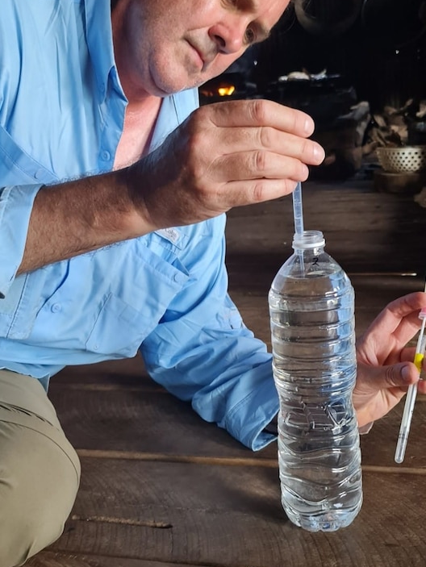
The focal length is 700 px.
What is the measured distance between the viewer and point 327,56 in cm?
611

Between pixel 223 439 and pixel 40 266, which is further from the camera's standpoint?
pixel 223 439

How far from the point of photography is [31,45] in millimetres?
1321

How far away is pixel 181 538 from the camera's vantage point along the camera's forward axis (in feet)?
3.84

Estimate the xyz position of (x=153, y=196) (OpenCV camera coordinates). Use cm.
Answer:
(-8, -11, 91)

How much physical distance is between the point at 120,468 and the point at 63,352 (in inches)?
10.6

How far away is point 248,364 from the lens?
1.54m

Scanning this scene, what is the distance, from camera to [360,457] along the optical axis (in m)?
1.31

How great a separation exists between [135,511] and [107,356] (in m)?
0.41

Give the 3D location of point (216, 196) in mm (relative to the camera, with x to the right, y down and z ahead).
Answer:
(5, -109, 885)

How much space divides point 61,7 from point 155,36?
0.67 feet

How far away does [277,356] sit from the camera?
146cm

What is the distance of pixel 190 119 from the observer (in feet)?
2.85

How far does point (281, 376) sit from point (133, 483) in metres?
0.36

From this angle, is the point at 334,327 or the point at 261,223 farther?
the point at 261,223

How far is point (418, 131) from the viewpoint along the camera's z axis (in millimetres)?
4392

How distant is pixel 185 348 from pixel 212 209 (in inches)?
30.4

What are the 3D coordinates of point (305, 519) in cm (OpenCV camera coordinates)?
(16, 40, 117)

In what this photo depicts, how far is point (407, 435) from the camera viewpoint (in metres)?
1.41

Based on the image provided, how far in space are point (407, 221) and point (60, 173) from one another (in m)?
2.42

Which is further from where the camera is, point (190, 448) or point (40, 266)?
point (190, 448)

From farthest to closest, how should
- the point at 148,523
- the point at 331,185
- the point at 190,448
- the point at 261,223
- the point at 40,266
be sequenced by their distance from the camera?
the point at 331,185 > the point at 261,223 > the point at 190,448 > the point at 148,523 > the point at 40,266

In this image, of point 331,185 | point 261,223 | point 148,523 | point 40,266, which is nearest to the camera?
point 40,266
